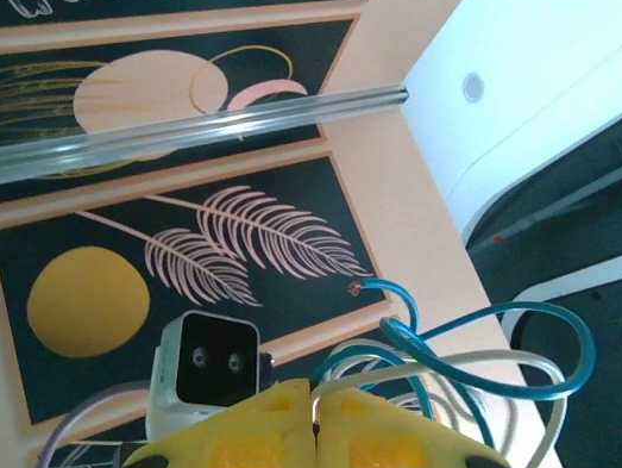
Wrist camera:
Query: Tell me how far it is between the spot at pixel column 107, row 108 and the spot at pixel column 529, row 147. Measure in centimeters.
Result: 190.0
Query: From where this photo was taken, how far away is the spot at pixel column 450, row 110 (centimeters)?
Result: 235.0
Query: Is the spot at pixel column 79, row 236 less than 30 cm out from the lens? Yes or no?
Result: No
